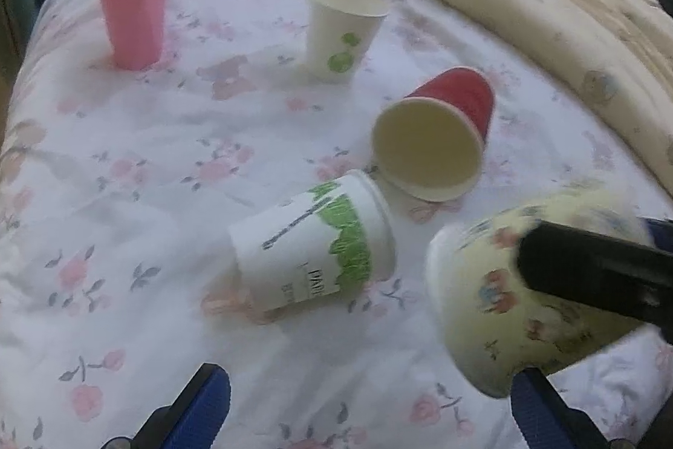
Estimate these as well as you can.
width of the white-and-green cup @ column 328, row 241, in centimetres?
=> Around 5.6 cm, I'd say.
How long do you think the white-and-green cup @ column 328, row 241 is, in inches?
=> around 3.2 in
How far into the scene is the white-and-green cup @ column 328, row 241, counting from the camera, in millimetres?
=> Somewhere near 188 mm.
